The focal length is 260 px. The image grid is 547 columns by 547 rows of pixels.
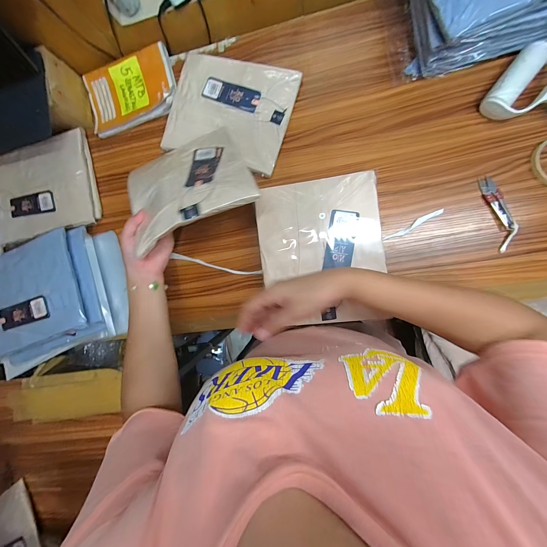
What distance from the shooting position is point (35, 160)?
56.2cm

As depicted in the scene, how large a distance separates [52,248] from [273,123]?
50.8 cm

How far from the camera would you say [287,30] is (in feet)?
1.646

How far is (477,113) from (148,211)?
59.5cm

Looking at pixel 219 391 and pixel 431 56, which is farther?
pixel 431 56

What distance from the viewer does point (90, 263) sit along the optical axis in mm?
529

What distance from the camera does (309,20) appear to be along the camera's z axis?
1.620ft

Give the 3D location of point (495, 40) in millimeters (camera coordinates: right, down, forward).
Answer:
(350, -369, 405)

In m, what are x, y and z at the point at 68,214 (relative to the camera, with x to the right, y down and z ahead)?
(-0.463, -0.134, 0.556)

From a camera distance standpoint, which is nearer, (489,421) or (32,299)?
(489,421)

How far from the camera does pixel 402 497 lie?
0.506 feet

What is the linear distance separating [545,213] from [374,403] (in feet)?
1.660

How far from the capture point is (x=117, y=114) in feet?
1.840

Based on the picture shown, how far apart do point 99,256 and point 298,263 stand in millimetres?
470

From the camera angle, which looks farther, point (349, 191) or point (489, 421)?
point (349, 191)

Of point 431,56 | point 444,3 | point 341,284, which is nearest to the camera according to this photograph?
point 341,284

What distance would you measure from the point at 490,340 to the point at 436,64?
18.04 inches

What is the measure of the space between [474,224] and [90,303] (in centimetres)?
75.5

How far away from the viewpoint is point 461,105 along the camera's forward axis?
1.529 ft

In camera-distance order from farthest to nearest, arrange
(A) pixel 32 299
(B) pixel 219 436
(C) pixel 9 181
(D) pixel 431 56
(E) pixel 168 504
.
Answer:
(C) pixel 9 181 → (A) pixel 32 299 → (D) pixel 431 56 → (B) pixel 219 436 → (E) pixel 168 504

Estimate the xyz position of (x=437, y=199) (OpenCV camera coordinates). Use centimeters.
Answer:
(30.2, -13.8, 48.2)

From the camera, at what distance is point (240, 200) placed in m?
0.354

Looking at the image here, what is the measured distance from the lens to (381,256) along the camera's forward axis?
1.393 feet
